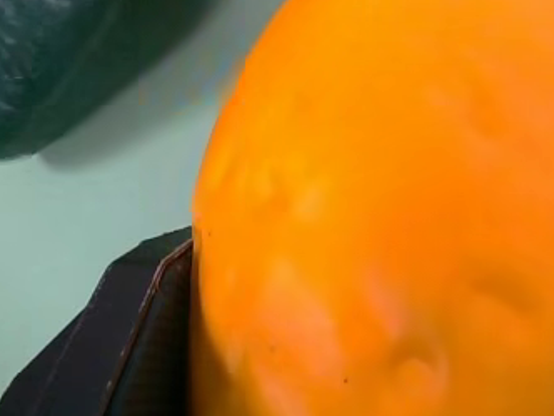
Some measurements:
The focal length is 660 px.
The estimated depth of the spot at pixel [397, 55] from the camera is 7 centimetres.
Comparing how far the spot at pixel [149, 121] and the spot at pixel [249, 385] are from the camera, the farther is the spot at pixel [149, 121].
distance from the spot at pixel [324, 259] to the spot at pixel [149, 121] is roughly 11 centimetres
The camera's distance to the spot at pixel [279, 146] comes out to 7 centimetres.
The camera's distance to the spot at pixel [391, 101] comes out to 7 centimetres.
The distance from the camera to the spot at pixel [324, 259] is 7 centimetres.
